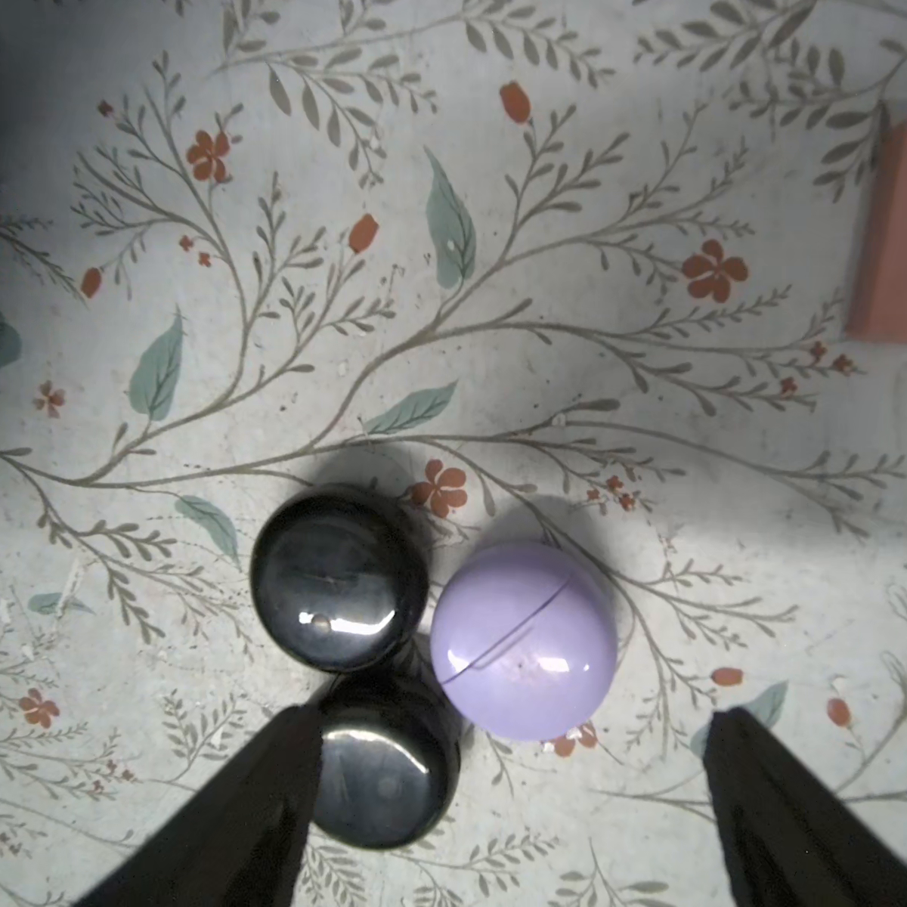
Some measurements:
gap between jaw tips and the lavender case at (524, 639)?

3.1 cm

